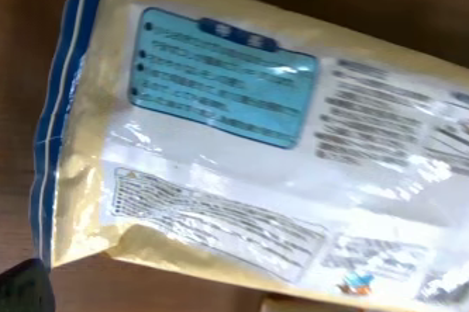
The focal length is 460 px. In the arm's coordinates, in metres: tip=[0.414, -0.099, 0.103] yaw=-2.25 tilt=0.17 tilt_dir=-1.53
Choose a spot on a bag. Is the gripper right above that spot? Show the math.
Bag: at (276, 156)
Going straight down, the gripper lands at: (252, 149)
Gap right in the image ≈ 0.009 m
Gap up in the image ≈ -0.003 m
Image right, in the arm's axes = (cos(yaw), sin(yaw)) = (cos(-2.25), sin(-2.25)) = (-0.628, -0.778)
Image up, in the arm's axes = (-sin(yaw), cos(yaw)) = (0.778, -0.628)
Move = gap right × image right + gap up × image up = 0.009 × (-0.628, -0.778) + (-0.003) × (0.778, -0.628) = (-0.008, -0.005) m
Target = tip + move = (0.414, -0.099) + (-0.008, -0.005) = (0.406, -0.104) m
Length of the move = √((-0.008)² + (-0.005)²) = 0.009 m
Lined up (within 0.02 m)? 0.009 < 0.02, so yes
